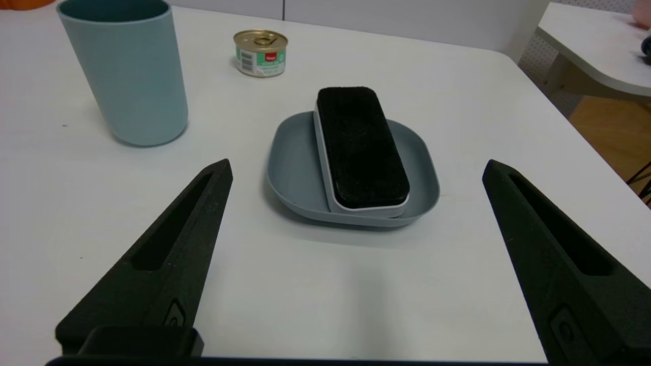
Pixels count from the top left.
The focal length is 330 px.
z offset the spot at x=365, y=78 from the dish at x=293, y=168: 15.7 centimeters
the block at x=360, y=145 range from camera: 25.6 centimeters
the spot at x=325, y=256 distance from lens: 22.9 centimeters
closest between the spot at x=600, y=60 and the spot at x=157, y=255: the spot at x=157, y=255
